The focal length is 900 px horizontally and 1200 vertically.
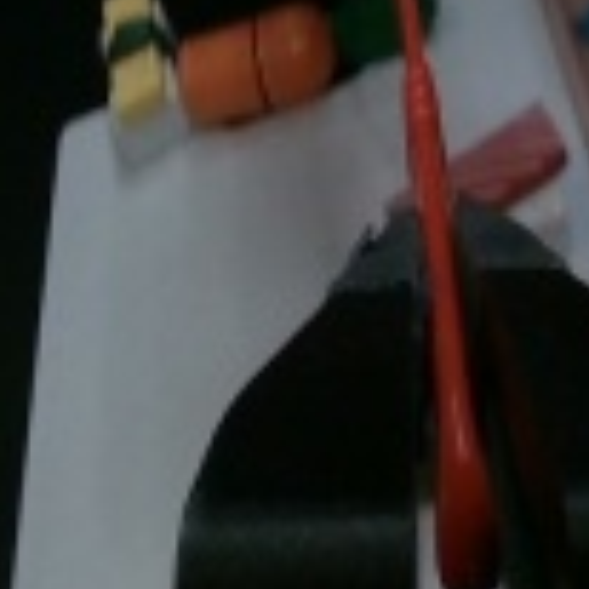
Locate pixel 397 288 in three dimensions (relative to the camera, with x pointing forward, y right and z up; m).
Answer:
(0.113, 0.013, 0.001)

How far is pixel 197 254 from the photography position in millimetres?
451

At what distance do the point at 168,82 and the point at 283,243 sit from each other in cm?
9.4

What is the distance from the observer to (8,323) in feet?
1.567

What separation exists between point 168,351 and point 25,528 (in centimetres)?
8.2

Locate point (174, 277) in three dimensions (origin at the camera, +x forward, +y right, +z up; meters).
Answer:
(0.450, -0.058, 0.007)

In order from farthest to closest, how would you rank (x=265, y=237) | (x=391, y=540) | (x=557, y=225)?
1. (x=265, y=237)
2. (x=557, y=225)
3. (x=391, y=540)

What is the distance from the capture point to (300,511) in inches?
2.97

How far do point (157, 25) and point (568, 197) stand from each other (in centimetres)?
23.9

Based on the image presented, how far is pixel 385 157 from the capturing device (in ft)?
1.427

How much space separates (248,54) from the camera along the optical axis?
1.492 ft

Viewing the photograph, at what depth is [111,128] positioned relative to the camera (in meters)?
0.486

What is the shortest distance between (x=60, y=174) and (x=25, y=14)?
13.8 centimetres

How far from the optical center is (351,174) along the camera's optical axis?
438 millimetres

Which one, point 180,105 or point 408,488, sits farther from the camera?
point 180,105

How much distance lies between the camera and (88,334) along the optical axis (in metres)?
0.453

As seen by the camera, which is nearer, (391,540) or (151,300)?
(391,540)

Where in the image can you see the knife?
(426, 128)
